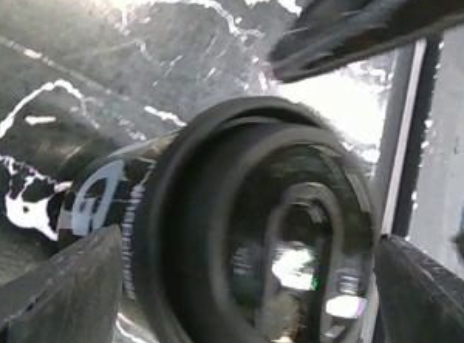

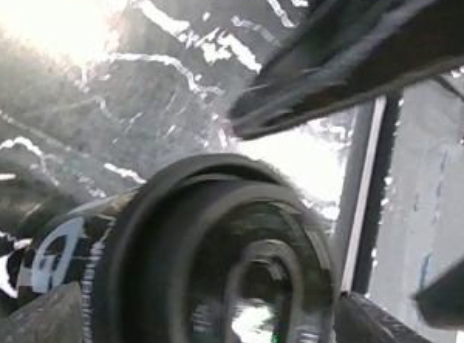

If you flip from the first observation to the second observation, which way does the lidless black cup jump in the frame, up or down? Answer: down
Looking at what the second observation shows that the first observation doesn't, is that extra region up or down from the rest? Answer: up
